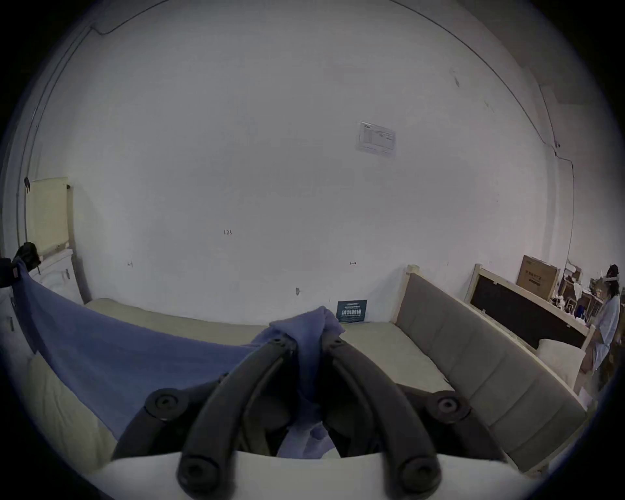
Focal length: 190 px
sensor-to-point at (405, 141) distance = 80 centimeters
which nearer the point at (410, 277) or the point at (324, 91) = The point at (324, 91)
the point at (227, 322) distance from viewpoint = 88 centimeters
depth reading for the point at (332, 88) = 67 centimeters
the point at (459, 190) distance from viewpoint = 94 centimeters
